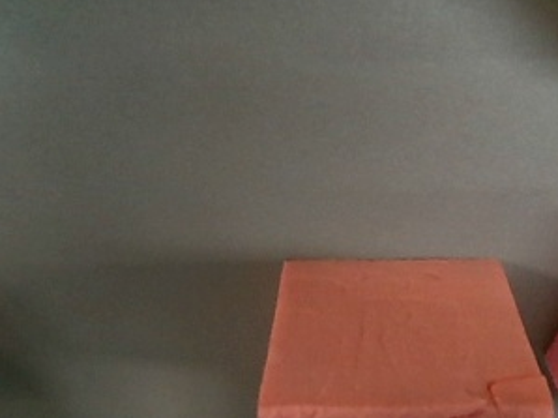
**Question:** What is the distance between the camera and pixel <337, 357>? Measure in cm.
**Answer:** ~15.9 cm

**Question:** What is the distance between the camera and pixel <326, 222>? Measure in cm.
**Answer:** ~19.4 cm

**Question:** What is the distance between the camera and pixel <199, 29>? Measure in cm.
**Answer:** ~17.5 cm

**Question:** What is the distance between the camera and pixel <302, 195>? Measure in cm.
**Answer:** ~19.1 cm

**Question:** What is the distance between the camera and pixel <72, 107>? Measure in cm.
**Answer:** ~18.6 cm

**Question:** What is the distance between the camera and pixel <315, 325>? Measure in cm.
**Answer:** ~17.0 cm

